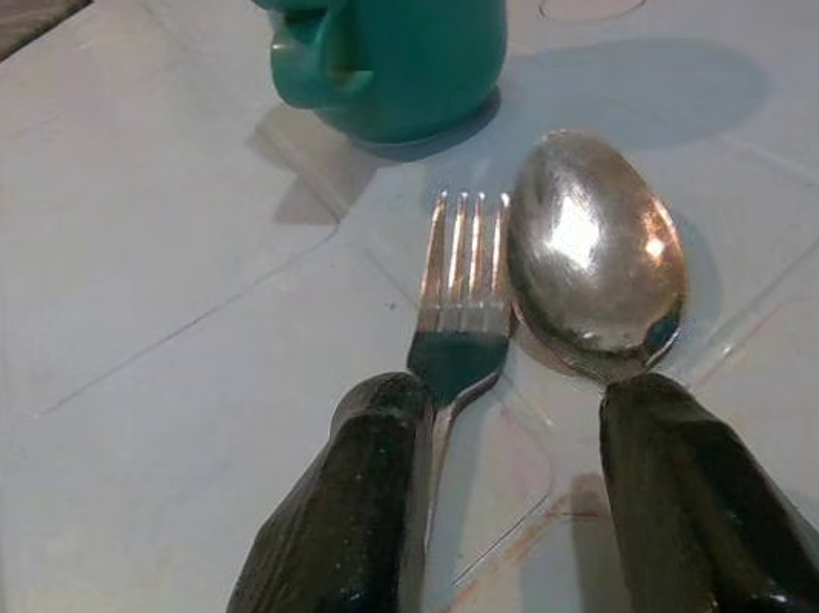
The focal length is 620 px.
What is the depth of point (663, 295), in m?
0.124
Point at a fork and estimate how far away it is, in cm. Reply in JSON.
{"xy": [463, 299], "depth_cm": 14.5}
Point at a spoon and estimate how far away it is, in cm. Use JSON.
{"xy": [597, 253], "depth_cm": 12.8}
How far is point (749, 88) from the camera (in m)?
0.199
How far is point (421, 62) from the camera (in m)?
0.187
